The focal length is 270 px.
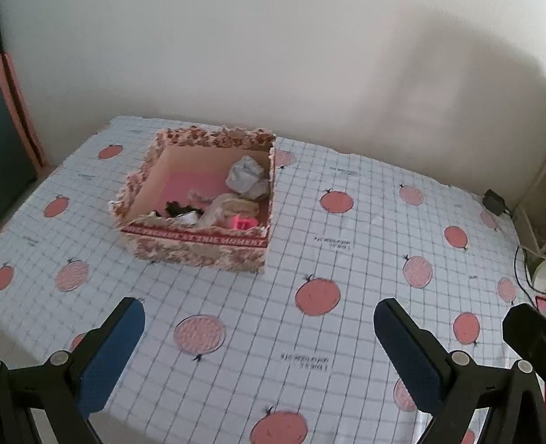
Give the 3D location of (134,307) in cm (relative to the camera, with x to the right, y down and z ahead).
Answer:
(-5.2, 3.3, 9.0)

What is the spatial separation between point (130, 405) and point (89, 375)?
0.959ft

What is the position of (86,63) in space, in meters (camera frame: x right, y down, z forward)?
(-0.609, -0.531, 0.632)

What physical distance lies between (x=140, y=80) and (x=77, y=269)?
588mm

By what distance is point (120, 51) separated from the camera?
594mm

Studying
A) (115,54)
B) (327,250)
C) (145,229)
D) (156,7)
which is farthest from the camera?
(115,54)

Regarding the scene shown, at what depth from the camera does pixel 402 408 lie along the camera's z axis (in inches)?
10.54

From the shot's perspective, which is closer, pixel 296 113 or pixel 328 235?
pixel 328 235

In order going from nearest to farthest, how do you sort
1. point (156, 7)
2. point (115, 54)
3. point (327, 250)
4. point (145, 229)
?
point (145, 229) → point (327, 250) → point (156, 7) → point (115, 54)

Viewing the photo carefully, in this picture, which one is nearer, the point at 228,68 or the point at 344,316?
the point at 344,316

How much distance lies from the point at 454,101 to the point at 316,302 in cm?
55.4

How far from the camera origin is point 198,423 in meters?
0.248

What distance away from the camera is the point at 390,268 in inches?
16.39

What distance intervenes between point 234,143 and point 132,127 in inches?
14.98

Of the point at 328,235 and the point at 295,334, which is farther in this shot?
the point at 328,235

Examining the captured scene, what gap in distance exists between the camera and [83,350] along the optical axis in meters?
0.061

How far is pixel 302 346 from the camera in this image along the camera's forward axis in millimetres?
327

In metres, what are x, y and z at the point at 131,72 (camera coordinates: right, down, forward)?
(-0.414, -0.448, 0.643)

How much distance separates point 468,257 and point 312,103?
1.619ft

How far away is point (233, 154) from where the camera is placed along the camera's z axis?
19.14 inches

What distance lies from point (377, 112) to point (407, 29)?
0.731 feet

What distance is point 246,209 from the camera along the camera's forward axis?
430 millimetres

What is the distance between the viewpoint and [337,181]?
547 millimetres
